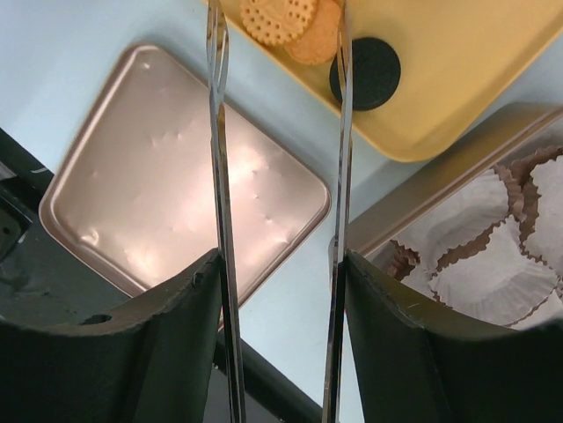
> how far away is the surface at [521, 304] from the surface at [318, 160]
Options: 184mm | 378mm | 264mm | 129mm
184mm
> how far away is the surface at [464, 322] from the surface at [452, 259]
Options: 319mm | 188mm
188mm
> how far away is the surface at [288, 68] from the surface at [536, 321]
Options: 1141mm | 542mm | 2402mm | 258mm
258mm
> Tell me how far into the scene the surface at [521, 304] sits, measured from the camera.
Options: 253mm | 116mm
253mm
